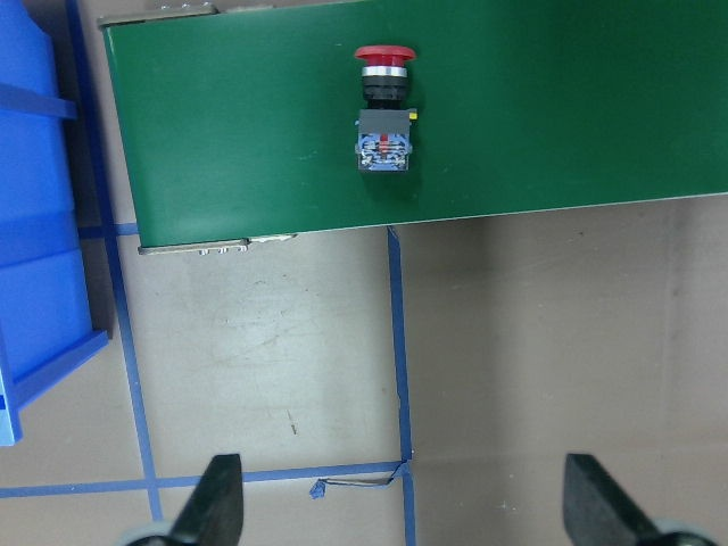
Counting only the direction the gripper points, the blue bin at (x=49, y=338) is ahead of the jaw tips by 0.230 metres.
To be in line with the blue bin, the fingertips should slide 0.251 metres to the left.
